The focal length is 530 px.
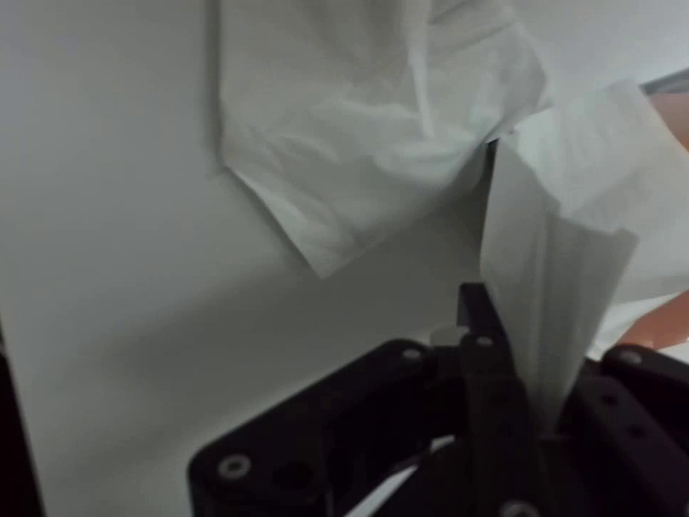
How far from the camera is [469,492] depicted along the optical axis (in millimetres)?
80

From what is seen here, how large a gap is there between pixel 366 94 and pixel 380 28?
4.1 centimetres

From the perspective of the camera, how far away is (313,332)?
0.423 m

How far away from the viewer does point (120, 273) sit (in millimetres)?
410

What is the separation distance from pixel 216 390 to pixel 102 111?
0.231 m

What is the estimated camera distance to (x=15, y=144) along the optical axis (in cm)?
37.6

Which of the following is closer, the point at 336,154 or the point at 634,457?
the point at 634,457

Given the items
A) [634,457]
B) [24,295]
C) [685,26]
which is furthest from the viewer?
[24,295]

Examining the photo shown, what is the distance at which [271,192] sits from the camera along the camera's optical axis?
0.373 m

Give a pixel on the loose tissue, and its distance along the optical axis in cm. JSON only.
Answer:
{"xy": [367, 136], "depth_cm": 35.3}

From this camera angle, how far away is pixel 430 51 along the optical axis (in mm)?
335

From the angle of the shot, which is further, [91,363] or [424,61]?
[91,363]

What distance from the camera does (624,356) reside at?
0.376ft

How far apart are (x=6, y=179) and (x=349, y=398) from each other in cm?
37.6

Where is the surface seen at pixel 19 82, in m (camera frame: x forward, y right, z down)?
(0.360, -0.208, -0.113)

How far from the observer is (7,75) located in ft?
1.176

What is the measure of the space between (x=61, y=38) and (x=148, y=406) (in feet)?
0.938

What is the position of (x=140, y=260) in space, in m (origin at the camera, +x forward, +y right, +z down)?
(0.405, -0.150, 0.001)
